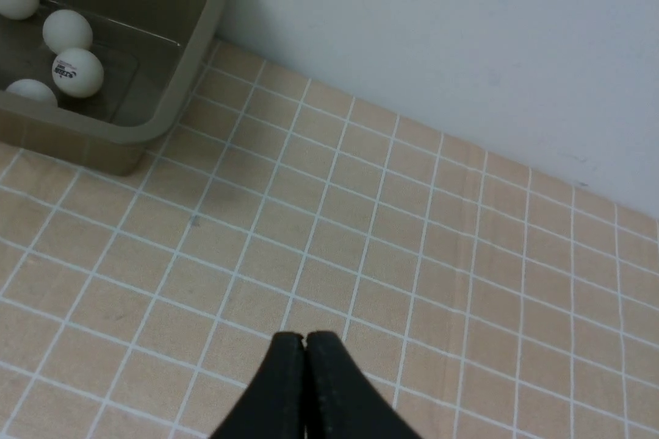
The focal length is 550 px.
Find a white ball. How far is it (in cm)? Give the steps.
Location: (66, 26)
Endpoints: (42, 34), (90, 27)
Apparent size = √((90 − 42)² + (34 − 27)²) = 49 px
Actual size ≈ 4.0 cm
Depth = focal length × actual size / apparent size = 550 × 4.0 / 49 = 44.9 cm
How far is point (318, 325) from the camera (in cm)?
42.1
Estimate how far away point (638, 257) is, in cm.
53.6
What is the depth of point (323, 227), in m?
0.467
